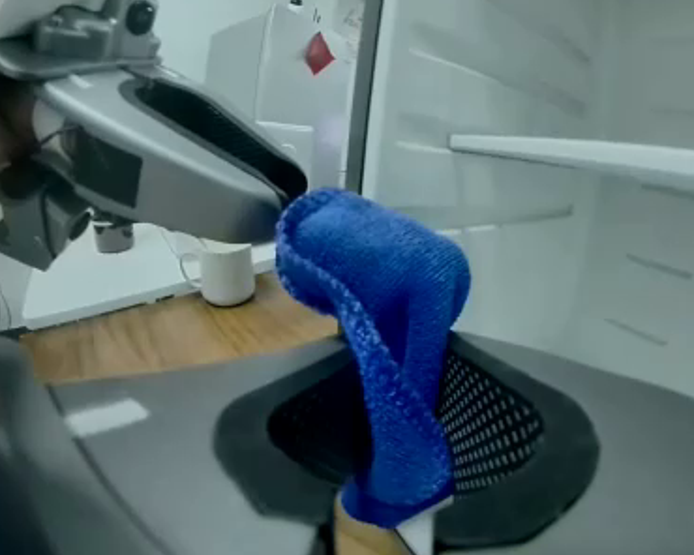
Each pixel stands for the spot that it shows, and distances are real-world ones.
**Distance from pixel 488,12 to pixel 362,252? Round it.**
Approx. 5 in

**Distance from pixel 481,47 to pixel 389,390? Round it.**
Approx. 6 in

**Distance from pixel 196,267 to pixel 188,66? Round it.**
Approx. 51 in

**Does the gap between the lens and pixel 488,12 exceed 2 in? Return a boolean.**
True

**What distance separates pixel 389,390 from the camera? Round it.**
Approx. 3 in

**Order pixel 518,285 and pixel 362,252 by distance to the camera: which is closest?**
Pixel 362,252

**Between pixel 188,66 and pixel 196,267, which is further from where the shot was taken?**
Pixel 188,66

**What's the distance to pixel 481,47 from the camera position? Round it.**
Approx. 4 in

